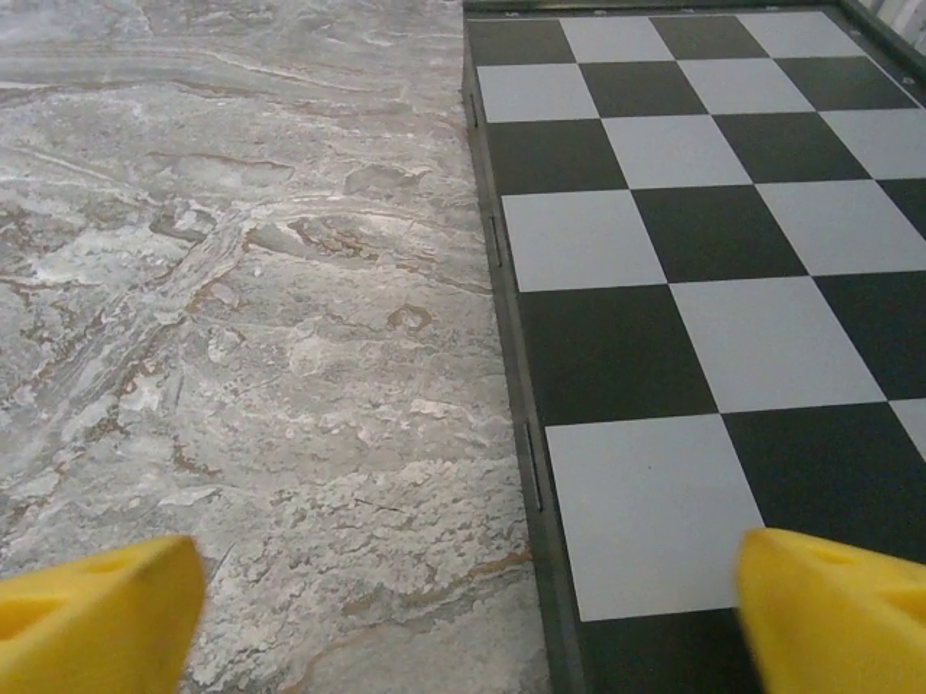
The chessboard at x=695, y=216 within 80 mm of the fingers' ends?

no

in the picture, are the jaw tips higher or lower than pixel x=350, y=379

lower

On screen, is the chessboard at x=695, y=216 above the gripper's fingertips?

yes

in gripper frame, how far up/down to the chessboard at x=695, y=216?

36 mm up

